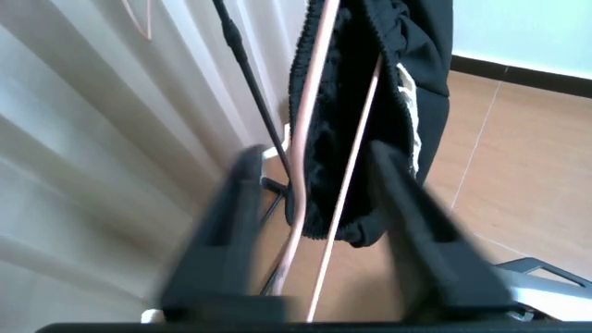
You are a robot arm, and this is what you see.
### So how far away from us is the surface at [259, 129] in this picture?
1.320 m

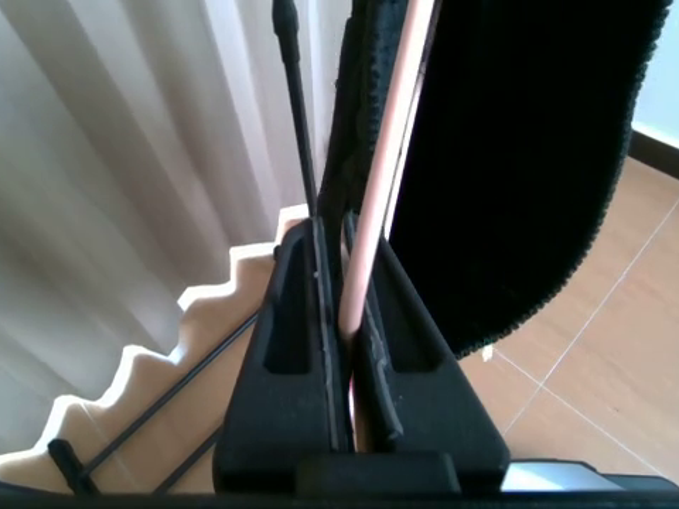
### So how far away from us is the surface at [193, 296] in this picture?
1.302 m

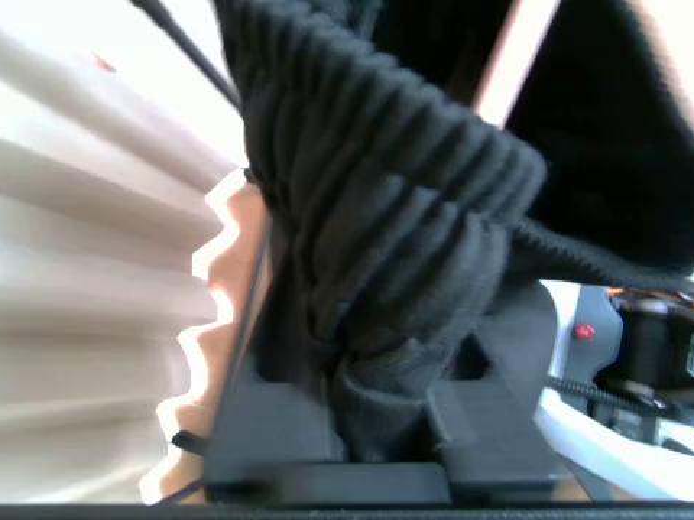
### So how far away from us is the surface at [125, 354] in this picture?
1.086 m

